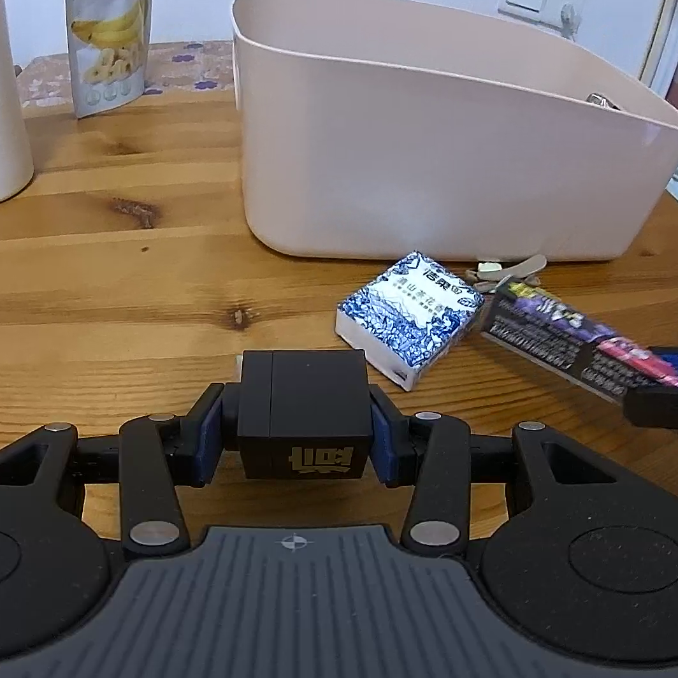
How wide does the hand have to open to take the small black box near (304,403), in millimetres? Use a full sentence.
To fit around the small black box near (304,403), the fingers should spread 36 millimetres.
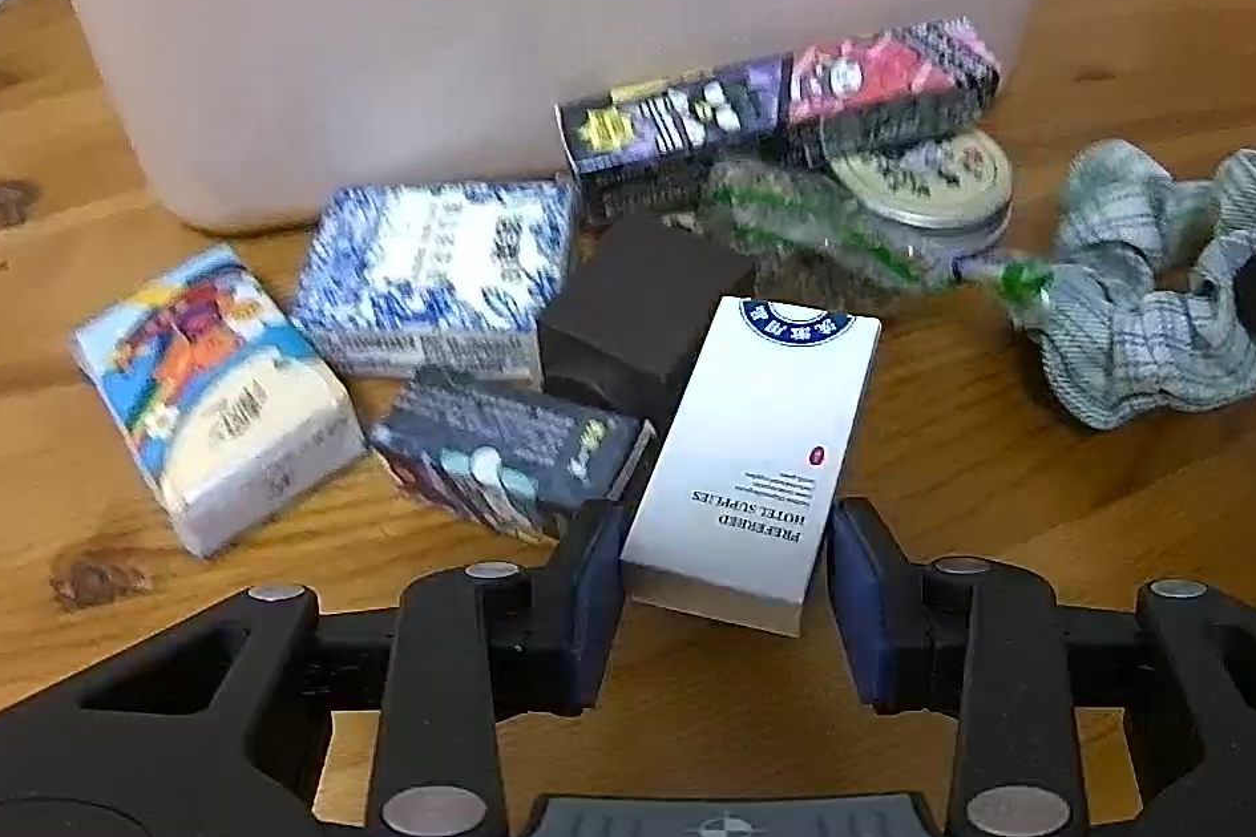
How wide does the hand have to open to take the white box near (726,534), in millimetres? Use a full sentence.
To fit around the white box near (726,534), the fingers should spread 27 millimetres.
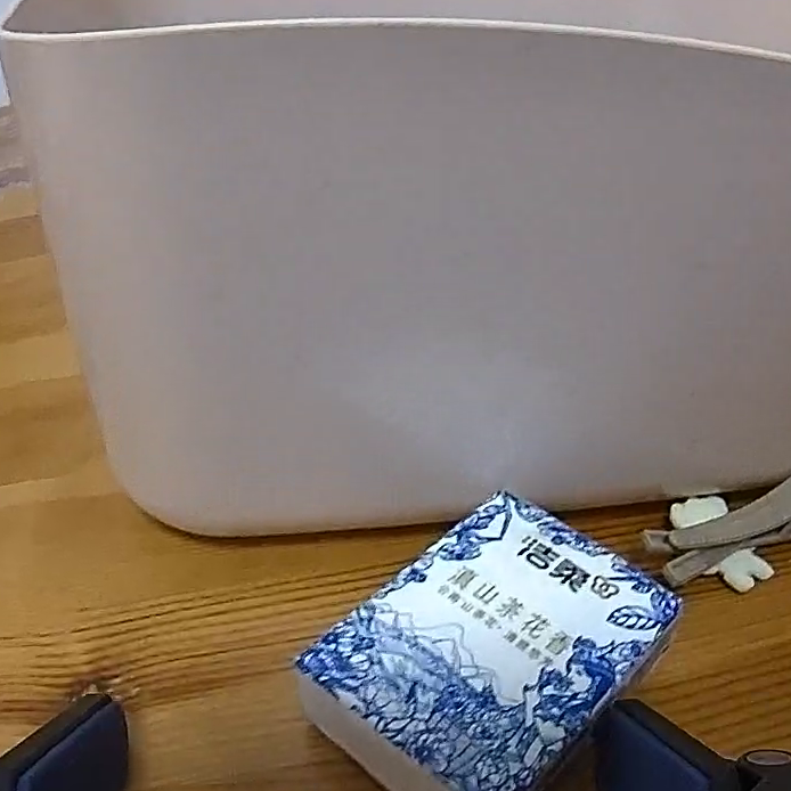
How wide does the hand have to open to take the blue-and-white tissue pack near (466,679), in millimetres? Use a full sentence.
To fit around the blue-and-white tissue pack near (466,679), the fingers should spread 60 millimetres.
